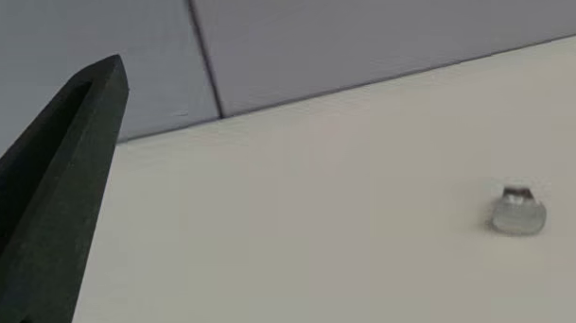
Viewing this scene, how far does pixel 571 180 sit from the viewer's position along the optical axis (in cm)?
45.1

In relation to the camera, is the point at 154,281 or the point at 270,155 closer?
the point at 154,281

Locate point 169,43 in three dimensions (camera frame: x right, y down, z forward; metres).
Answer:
(-0.082, -0.082, 0.422)

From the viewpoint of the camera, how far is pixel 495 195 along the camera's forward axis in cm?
45.0

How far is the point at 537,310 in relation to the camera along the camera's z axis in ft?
1.331

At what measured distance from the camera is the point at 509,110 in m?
0.488

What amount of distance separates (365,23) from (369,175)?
0.379 ft

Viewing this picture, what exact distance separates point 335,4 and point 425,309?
0.716 ft

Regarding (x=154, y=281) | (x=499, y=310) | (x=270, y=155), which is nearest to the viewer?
(x=499, y=310)

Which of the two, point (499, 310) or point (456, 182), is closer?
point (499, 310)

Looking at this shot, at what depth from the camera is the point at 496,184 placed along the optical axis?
0.454 metres

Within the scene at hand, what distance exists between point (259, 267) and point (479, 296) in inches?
5.93

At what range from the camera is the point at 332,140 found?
0.486 m

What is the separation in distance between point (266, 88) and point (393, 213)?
0.458 ft

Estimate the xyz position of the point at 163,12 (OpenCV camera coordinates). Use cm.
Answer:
(-8.2, -9.8, 39.8)

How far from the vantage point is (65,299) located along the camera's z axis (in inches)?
3.56

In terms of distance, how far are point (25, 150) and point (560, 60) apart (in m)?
0.506

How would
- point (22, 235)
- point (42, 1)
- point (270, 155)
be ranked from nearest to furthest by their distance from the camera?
point (22, 235) < point (42, 1) < point (270, 155)

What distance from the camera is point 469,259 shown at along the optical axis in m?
0.427

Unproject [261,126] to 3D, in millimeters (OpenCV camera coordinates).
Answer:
(-21, -30, 499)

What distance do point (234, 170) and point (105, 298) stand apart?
12.8cm

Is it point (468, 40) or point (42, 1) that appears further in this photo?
point (468, 40)

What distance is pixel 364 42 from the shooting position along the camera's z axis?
46.6 centimetres
